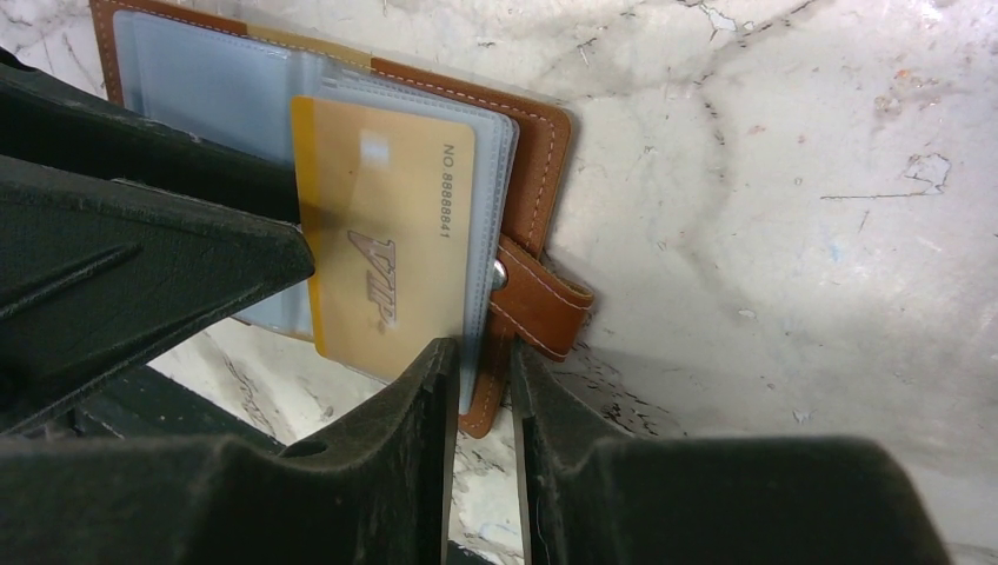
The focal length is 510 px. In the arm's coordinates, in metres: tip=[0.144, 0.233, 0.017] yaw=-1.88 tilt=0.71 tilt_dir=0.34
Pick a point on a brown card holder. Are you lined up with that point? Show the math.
Brown card holder: at (541, 305)
Spot straight below the gripper: (485, 348)
Offset right in the picture: about 0.018 m
Offset up in the picture: about 0.017 m
Picture right, in the arm's axes = (cos(yaw), sin(yaw)) = (cos(-1.88), sin(-1.88)) = (-0.304, -0.953)
Picture up, in the arm's axes = (-sin(yaw), cos(yaw)) = (0.953, -0.304)
Move = offset right * picture right + offset up * picture up = 0.018 * (-0.304, -0.953) + 0.017 * (0.953, -0.304) = (0.011, -0.022) m
New position = tip + move = (0.144, 0.233) + (0.011, -0.022) = (0.155, 0.211) m
Length of the move = sqrt(0.011^2 + (-0.022)^2) = 0.025 m
Lined up (within 0.02 m)? 0.025 >= 0.02, so no
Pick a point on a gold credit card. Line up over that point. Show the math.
Gold credit card: at (383, 161)
Spot straight below the gripper: (485, 348)
Offset right in the picture: about -0.023 m
Offset up in the picture: about 0.055 m
Picture right, in the arm's axes = (cos(yaw), sin(yaw)) = (cos(-1.88), sin(-1.88)) = (-0.304, -0.953)
Picture up, in the arm's axes = (-sin(yaw), cos(yaw)) = (0.953, -0.304)
Move = offset right * picture right + offset up * picture up = -0.023 * (-0.304, -0.953) + 0.055 * (0.953, -0.304) = (0.059, 0.005) m
New position = tip + move = (0.144, 0.233) + (0.059, 0.005) = (0.203, 0.238) m
Length of the move = sqrt(0.059^2 + 0.005^2) = 0.059 m
Lined up to begin with (within 0.02 m)? 0.059 >= 0.02, so no
